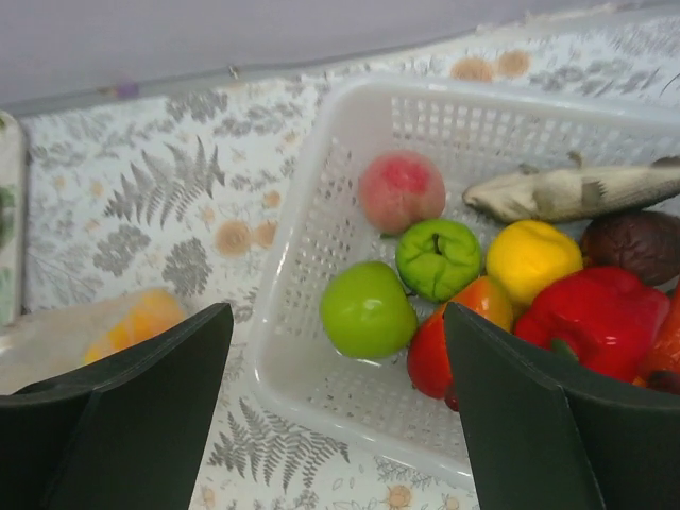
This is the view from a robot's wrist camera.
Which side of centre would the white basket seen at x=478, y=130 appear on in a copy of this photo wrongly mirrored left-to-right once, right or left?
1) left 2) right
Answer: 1
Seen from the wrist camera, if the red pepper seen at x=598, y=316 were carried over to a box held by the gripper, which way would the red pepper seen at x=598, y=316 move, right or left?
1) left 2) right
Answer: 1
